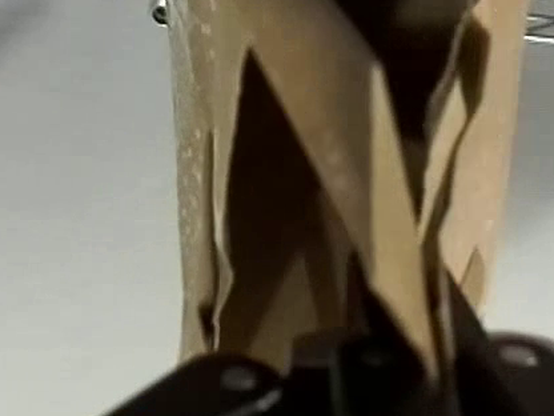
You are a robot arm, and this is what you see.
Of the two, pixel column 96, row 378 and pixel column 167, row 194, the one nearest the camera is pixel column 96, row 378.
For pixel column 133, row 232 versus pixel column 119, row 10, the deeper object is pixel column 119, row 10.
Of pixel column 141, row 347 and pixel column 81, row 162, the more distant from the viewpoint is pixel column 81, row 162.
